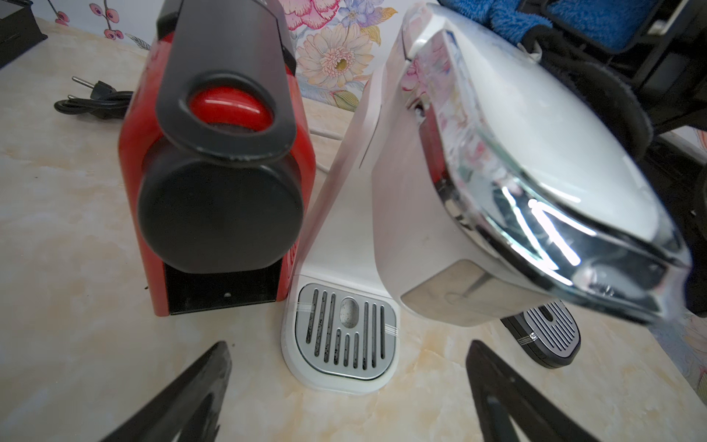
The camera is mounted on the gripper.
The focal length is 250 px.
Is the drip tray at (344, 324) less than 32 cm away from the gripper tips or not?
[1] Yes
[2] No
[1] Yes
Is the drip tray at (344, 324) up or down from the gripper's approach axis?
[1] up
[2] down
[2] down
